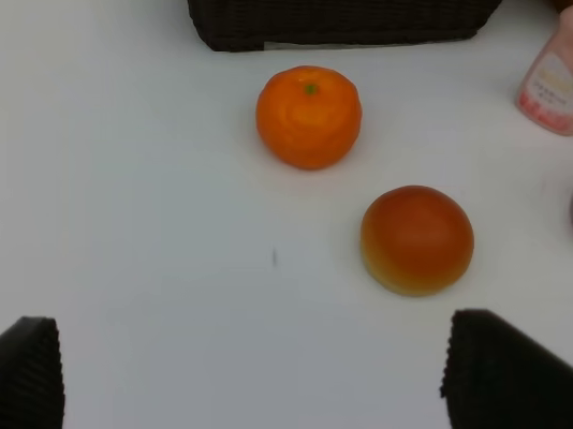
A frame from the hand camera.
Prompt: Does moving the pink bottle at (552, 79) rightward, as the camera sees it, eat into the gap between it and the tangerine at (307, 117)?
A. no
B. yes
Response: A.

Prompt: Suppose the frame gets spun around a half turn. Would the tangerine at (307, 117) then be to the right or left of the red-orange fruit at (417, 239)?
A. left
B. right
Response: B.

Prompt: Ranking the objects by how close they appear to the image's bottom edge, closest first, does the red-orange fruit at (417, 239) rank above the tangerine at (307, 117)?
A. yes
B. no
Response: A.

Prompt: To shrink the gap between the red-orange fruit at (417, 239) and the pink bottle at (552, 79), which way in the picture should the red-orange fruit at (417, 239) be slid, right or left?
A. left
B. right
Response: B.

